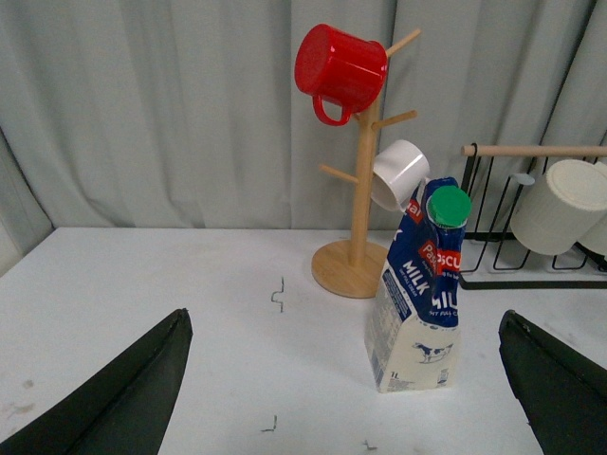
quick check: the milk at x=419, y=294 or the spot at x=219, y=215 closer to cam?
the milk at x=419, y=294

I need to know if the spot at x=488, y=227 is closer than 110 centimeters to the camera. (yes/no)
yes

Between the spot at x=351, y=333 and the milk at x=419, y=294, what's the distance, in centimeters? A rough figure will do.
14 centimeters

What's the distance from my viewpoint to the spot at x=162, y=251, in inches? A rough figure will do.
23 inches

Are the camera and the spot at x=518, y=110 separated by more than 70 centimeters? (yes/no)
no

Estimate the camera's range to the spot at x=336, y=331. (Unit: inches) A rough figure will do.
18 inches

